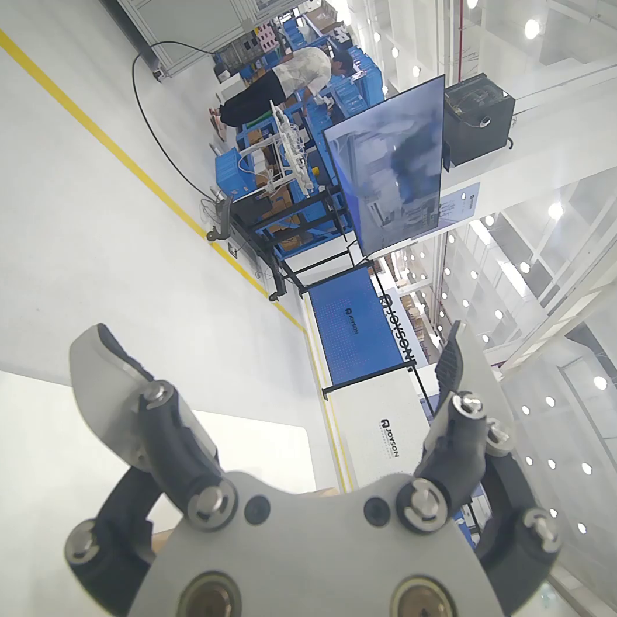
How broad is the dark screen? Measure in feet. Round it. 3 feet.
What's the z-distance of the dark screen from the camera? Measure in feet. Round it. 7 feet.
